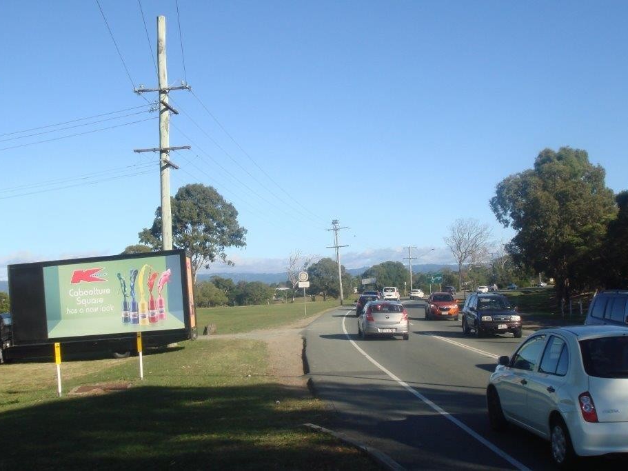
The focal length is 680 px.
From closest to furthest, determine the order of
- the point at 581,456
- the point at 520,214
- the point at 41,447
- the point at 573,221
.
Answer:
the point at 581,456
the point at 41,447
the point at 573,221
the point at 520,214

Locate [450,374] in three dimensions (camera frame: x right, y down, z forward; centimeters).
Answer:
(321, 327, 1596)

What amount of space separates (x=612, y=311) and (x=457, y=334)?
46.9 ft

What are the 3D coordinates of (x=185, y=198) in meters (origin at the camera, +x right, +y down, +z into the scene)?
(-12.00, -3.40, 62.80)

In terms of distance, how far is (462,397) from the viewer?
12739mm

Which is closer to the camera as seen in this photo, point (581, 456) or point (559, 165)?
point (581, 456)

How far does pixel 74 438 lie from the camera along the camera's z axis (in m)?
10.0

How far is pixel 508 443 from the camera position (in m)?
8.96

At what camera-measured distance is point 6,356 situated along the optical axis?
997 inches

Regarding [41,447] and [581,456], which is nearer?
[581,456]

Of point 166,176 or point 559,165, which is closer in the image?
point 166,176

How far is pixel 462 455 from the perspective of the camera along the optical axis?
27.4 feet

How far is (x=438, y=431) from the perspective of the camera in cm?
978

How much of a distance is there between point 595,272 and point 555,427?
32298 millimetres

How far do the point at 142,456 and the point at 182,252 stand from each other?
15606 millimetres

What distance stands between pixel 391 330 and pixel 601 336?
1827cm

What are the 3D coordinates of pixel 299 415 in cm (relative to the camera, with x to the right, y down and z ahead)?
(-24, 299, 1124)

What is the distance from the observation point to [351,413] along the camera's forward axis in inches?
449

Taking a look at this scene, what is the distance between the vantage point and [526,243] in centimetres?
4796

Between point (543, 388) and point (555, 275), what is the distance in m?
41.8

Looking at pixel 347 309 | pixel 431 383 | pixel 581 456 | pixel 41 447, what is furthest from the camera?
pixel 347 309

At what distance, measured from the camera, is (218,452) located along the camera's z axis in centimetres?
851

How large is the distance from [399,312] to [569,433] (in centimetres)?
1894
